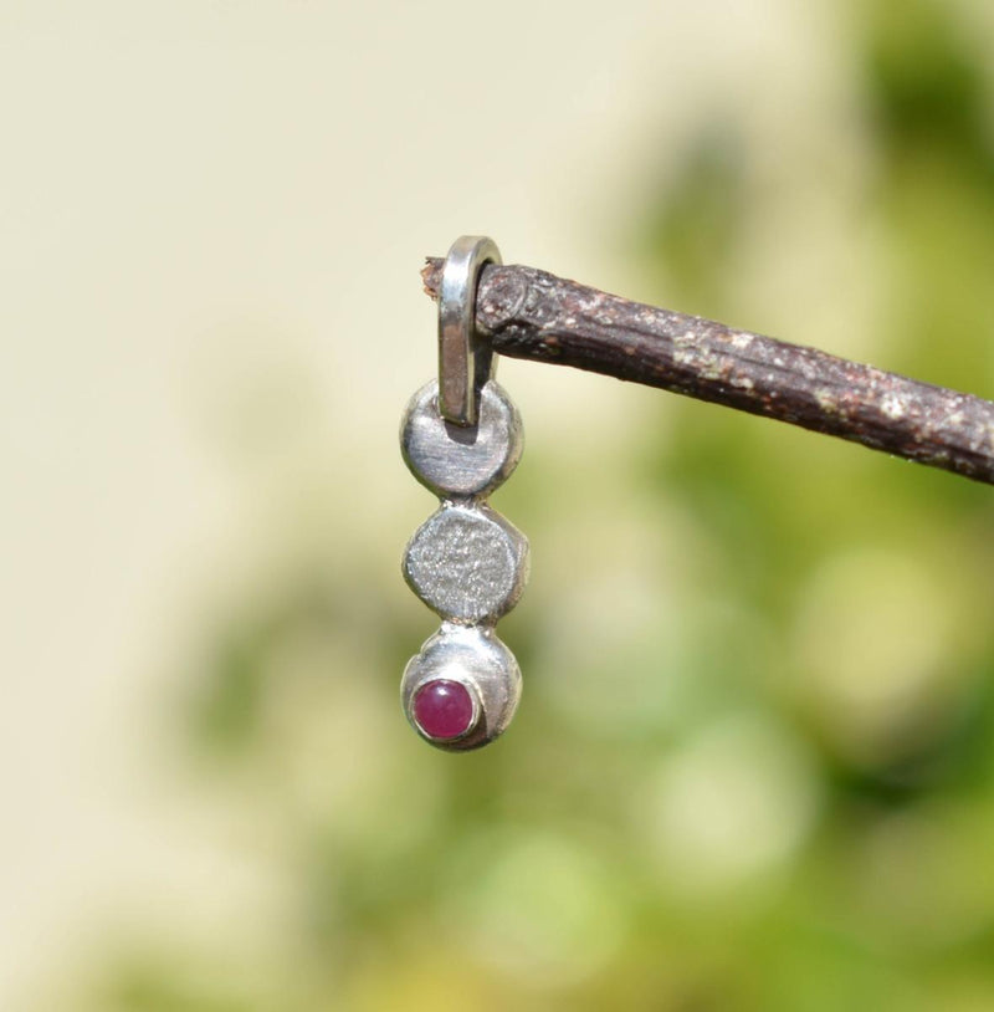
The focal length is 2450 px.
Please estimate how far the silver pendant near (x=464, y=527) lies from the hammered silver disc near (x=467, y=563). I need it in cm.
0.2
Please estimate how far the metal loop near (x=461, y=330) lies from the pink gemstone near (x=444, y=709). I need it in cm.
2.0
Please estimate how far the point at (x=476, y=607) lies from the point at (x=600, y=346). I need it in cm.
2.0
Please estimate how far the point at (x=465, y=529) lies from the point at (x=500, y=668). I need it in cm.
0.7
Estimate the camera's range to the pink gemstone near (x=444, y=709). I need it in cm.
12.5
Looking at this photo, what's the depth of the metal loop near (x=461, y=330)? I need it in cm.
11.8
